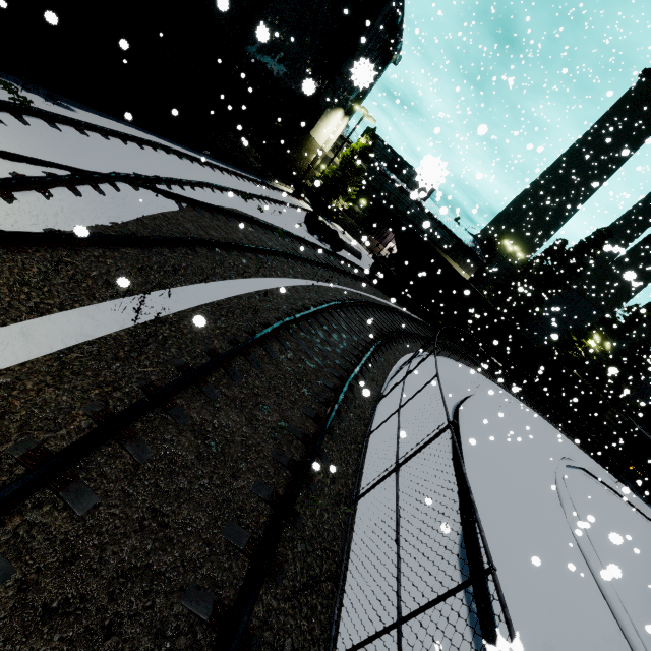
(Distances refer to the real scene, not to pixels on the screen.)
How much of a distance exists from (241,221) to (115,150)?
4.30 metres

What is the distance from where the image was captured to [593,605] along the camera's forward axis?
309 inches

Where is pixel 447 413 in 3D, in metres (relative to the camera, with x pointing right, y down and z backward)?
(1.76, 1.27, -4.70)

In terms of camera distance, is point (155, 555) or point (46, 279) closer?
point (155, 555)

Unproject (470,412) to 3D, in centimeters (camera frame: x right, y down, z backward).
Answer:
(613, 368, -1377)

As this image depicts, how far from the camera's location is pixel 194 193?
36.0ft

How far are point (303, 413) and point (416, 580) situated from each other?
3.01 m

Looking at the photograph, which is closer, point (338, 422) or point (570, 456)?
point (338, 422)

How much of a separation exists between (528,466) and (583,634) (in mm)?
7630

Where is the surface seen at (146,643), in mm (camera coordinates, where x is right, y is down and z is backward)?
(-1335, 2377, -2434)

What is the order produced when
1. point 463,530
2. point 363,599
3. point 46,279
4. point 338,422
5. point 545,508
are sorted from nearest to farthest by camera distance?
point 363,599
point 46,279
point 338,422
point 463,530
point 545,508

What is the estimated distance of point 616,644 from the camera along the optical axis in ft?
23.5

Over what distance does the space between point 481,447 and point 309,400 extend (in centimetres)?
800

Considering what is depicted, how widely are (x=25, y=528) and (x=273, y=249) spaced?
395 inches

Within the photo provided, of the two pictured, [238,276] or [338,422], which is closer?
[338,422]

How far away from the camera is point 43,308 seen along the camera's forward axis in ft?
13.4

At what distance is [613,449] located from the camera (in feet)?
107

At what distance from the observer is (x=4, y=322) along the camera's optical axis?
3625 mm

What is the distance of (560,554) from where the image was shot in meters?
8.84

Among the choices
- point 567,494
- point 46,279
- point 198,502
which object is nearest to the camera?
point 198,502

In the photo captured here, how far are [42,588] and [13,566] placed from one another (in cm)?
25

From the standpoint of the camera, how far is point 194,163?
14.3m

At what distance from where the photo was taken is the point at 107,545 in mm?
2703
